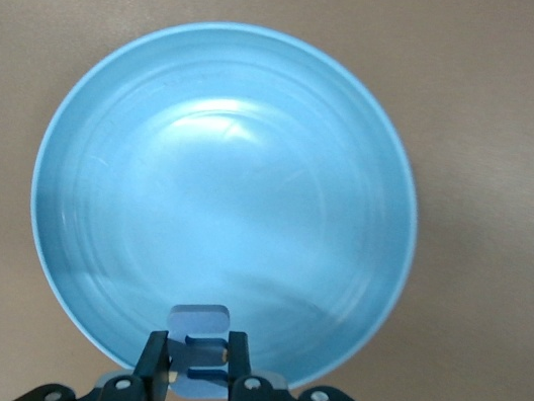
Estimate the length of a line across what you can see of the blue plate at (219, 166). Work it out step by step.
Actual span ≈ 19.6 cm
Edges: (33, 177), (416, 223)
Span in pixels = √((416 - 33)² + (223 - 177)²) = 386 px
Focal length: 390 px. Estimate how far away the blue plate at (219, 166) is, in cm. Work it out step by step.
Depth = focal length × actual span / span in pixels = 390 × 19.6 / 386 = 19.8 cm
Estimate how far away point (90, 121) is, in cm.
20.9
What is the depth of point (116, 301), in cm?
23.8
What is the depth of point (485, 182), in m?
0.207
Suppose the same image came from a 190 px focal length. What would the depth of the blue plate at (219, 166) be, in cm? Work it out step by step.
Depth = focal length × actual span / span in pixels = 190 × 19.6 / 386 = 9.6 cm
